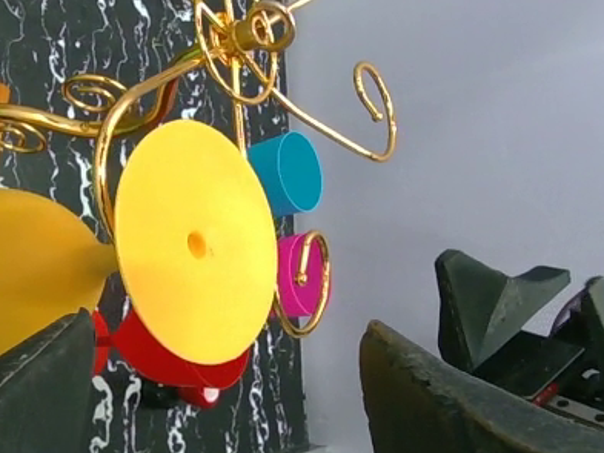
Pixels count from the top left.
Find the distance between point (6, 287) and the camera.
Roughly 20.6 centimetres
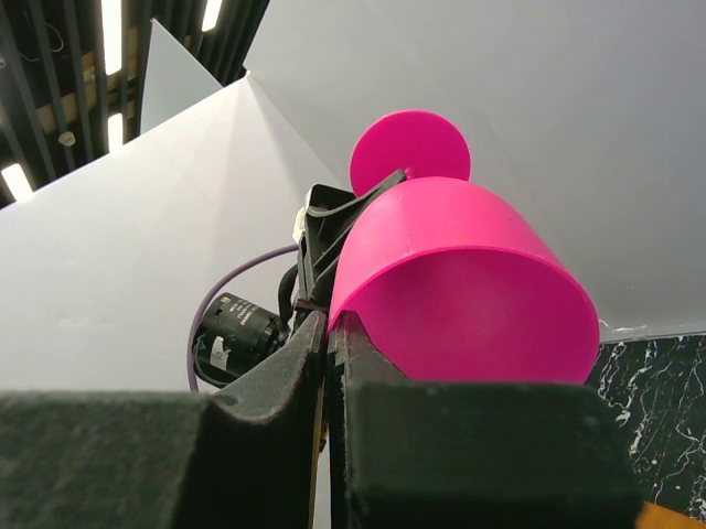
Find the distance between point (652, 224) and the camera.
Roughly 68.8 centimetres
